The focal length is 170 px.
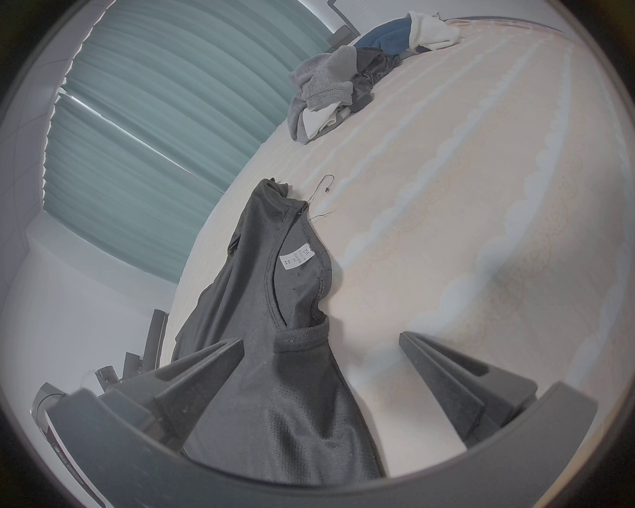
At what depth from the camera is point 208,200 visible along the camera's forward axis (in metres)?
1.461

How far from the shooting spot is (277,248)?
0.662 feet

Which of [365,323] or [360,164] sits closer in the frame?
[365,323]

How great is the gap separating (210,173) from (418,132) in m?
1.678

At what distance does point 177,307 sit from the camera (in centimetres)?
68.3

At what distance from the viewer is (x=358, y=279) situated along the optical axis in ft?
0.397

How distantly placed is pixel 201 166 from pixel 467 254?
5.796 feet

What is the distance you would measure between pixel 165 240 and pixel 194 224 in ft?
1.569

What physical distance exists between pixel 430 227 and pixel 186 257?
242.4cm

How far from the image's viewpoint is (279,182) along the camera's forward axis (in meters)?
0.328

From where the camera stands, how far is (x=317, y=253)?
154 mm

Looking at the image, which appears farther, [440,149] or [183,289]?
[183,289]

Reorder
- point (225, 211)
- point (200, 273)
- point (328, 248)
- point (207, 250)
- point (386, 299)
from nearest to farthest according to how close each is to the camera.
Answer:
1. point (386, 299)
2. point (328, 248)
3. point (200, 273)
4. point (207, 250)
5. point (225, 211)

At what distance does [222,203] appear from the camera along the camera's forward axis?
0.934m

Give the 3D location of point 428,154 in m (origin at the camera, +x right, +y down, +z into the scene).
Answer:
(0.096, -0.085, 0.119)

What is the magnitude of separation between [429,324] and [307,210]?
0.172 m

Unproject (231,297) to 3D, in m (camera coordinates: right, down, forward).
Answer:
(-0.119, 0.060, 0.219)

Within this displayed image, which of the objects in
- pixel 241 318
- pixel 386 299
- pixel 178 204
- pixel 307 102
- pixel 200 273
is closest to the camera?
pixel 386 299

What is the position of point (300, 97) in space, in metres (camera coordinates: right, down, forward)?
(-0.036, -0.355, 0.304)

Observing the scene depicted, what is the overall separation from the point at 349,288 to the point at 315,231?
0.079 metres

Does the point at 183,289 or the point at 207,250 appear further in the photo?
the point at 183,289

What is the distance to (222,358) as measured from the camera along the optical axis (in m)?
0.070

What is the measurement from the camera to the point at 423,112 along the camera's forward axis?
14.1cm
